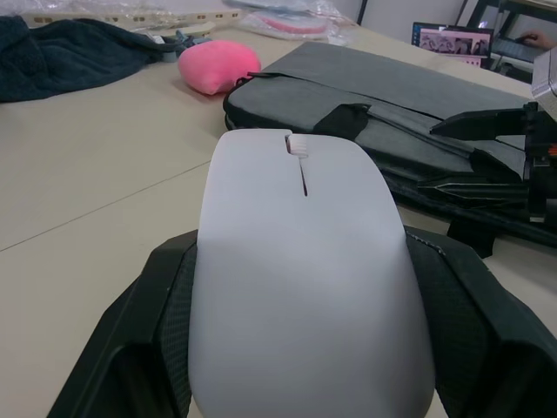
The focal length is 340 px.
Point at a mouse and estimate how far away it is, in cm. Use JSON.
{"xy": [308, 326], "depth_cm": 7.2}
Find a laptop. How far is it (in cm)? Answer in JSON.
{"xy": [466, 45], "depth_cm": 112.6}
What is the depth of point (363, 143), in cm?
29.3
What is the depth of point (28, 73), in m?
0.373
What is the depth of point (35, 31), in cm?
38.9
